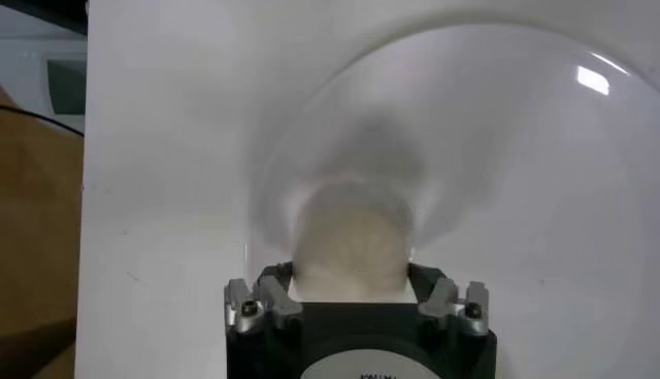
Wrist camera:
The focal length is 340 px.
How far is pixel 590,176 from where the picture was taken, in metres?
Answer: It's roughly 0.241 metres from the lens.
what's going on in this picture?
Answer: a black and silver gripper is at a pale, rounded item that looks like a bun, on a big shiny round plate or lid on a white surface.
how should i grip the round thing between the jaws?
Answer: gently, from both sides, without squashing it
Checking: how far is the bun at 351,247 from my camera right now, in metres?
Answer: Estimated at 0.237 metres.
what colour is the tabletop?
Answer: it's white.
